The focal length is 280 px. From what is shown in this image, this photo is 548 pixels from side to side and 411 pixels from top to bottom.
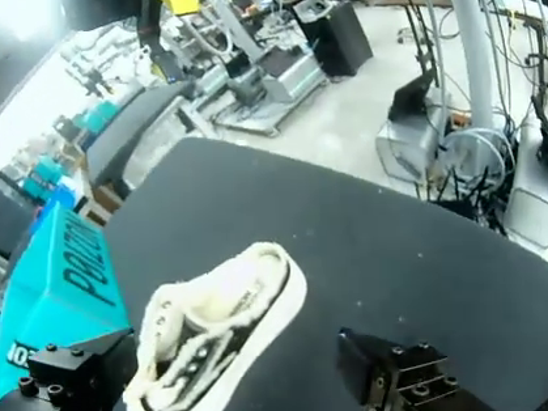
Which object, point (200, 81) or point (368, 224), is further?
point (200, 81)

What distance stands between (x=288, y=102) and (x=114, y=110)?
5.650ft

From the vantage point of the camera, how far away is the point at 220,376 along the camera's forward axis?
0.706 feet

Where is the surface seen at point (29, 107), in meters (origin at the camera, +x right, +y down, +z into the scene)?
(-4.083, -1.898, 3.167)

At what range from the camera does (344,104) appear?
1791mm

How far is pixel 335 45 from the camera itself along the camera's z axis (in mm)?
1803

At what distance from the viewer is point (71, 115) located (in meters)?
3.743

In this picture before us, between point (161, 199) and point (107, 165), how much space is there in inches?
30.32

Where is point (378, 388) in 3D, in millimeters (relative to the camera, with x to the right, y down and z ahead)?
(34, 54, 67)

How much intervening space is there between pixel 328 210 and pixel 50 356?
0.317m

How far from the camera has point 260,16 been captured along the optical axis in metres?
1.942

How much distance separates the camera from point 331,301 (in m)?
0.262

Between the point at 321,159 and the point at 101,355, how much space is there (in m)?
1.557

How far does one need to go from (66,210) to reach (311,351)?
24.06 inches

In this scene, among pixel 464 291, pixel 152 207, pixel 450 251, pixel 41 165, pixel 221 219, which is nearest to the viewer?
pixel 464 291

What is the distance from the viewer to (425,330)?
200 mm

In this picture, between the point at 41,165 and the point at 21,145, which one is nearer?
the point at 41,165

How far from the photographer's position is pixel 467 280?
0.207 metres

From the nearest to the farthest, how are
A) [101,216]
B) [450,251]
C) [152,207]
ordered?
[450,251] → [152,207] → [101,216]

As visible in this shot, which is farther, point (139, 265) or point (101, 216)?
point (101, 216)

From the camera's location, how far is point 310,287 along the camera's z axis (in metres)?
0.283

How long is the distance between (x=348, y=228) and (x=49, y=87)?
5.352 metres

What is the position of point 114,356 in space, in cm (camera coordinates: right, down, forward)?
(-5.1, 4.8, 6.8)
